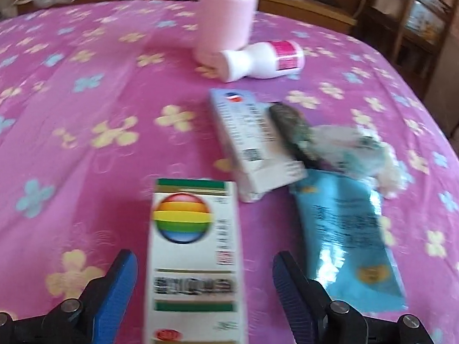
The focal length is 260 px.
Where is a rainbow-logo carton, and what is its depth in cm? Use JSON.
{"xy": [193, 268], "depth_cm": 13.3}
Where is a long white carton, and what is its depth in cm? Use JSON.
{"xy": [250, 145], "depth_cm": 20.2}
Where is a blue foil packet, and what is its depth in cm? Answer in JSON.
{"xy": [348, 238], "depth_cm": 16.2}
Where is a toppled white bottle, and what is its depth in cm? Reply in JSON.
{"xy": [263, 60], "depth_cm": 27.4}
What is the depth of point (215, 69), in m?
0.307
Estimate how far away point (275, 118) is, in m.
0.219
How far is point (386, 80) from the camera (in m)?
0.406
